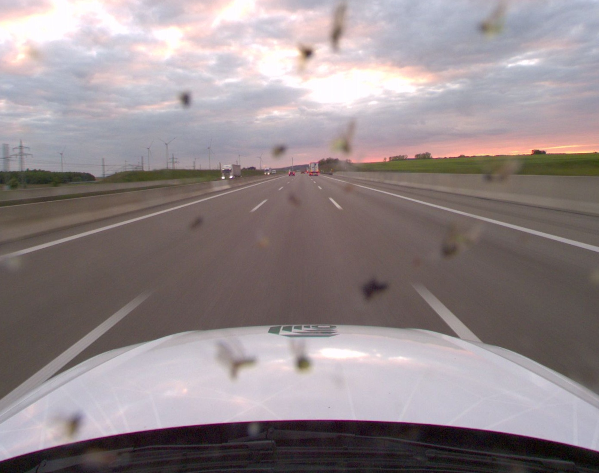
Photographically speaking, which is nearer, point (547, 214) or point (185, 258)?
point (185, 258)

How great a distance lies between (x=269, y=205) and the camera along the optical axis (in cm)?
1923

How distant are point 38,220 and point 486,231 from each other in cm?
1137

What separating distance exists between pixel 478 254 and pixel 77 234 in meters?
9.77

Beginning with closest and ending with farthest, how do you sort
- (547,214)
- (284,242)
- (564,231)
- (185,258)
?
1. (185,258)
2. (284,242)
3. (564,231)
4. (547,214)

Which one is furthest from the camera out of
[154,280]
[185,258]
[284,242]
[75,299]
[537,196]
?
[537,196]

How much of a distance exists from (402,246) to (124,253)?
556 cm

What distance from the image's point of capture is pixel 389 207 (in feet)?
55.6

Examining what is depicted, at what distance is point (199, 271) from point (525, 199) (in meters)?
14.7

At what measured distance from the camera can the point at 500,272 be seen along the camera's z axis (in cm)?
619

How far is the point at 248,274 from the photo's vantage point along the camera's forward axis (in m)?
6.39

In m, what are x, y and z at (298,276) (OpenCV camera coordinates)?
(-0.02, 0.55, 6.24)

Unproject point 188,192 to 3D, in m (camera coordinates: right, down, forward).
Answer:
(-6.73, -2.69, 25.16)

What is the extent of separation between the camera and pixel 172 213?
16.3 meters

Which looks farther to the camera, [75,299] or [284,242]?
[284,242]

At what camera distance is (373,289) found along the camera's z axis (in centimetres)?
555

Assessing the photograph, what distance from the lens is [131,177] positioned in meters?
74.1

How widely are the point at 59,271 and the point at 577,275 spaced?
7.85m

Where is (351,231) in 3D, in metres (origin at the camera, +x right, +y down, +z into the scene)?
(1.30, -0.17, 10.64)

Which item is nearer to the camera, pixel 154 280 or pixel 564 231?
pixel 154 280

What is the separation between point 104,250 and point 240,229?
3.66 m

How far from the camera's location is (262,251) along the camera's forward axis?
818cm

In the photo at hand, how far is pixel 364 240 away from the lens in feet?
30.3
